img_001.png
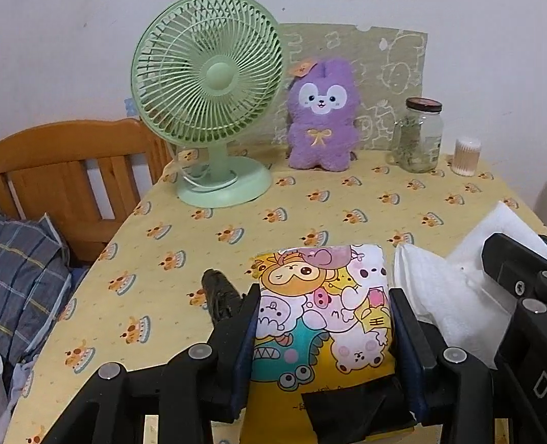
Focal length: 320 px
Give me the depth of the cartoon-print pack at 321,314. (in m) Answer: 0.097
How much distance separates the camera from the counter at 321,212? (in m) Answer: 0.471
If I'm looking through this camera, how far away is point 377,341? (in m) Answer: 0.091
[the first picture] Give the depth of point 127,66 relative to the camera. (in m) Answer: 0.612
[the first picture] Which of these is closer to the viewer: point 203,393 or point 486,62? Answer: point 203,393
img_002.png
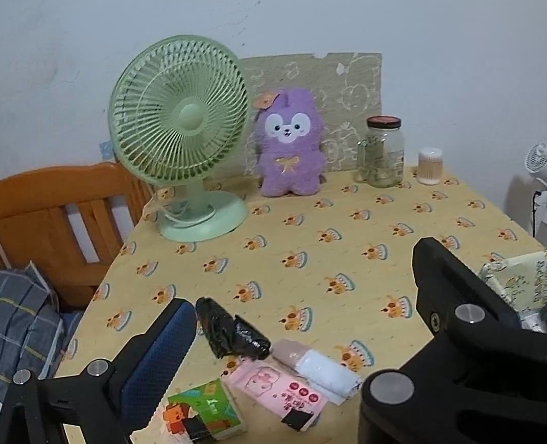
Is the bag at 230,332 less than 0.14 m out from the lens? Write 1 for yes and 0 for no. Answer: 0
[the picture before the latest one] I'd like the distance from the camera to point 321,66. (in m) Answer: 0.562
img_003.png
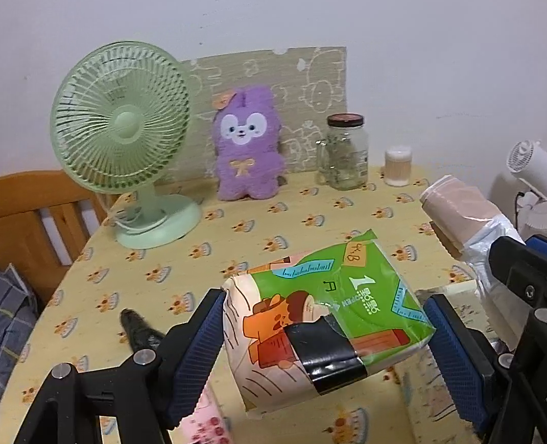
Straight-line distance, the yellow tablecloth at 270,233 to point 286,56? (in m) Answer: 0.370
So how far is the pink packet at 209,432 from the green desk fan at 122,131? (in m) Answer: 0.358
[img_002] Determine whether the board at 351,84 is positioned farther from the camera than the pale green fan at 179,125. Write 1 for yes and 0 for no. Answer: 1
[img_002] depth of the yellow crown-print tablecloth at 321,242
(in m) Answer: 0.476
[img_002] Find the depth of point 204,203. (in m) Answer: 0.573
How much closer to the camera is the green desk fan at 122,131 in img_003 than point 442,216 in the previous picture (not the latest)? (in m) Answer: 0.125
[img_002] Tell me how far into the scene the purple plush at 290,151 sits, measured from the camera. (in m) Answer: 0.600
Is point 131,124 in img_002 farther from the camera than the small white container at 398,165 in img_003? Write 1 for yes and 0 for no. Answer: 0
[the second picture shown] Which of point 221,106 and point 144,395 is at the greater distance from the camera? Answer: point 221,106
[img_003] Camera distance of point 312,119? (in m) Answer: 0.653
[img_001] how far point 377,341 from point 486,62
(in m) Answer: 0.726
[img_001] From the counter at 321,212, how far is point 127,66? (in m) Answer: 0.560
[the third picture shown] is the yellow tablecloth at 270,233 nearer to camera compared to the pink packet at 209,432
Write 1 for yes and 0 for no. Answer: 0
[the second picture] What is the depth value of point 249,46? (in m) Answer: 0.595
